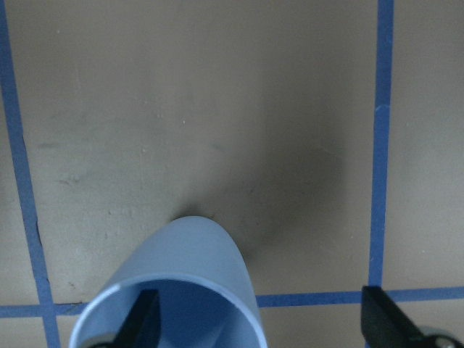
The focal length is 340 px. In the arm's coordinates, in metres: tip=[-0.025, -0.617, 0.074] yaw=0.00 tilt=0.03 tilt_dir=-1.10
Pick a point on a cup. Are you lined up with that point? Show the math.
Cup: at (191, 254)
Where the gripper would land: (258, 295)
Offset right in the image ~ -0.031 m
Offset up in the image ~ 0.020 m
Image right, in the arm's axes = (cos(yaw), sin(yaw)) = (cos(0.00), sin(0.00)) = (1.000, 0.000)
Image up, in the arm's axes = (-sin(yaw), cos(yaw)) = (0.000, 1.000)
Move = offset right * image right + offset up * image up = -0.031 * (1.000, 0.000) + 0.020 * (0.000, 1.000) = (-0.031, 0.020) m
Goal = tip + move = (-0.025, -0.617) + (-0.031, 0.020) = (-0.056, -0.597) m
Distance to move = sqrt((-0.031)**2 + 0.020**2) = 0.037 m
Lined up (within 0.02 m)? 0.037 >= 0.02, so no
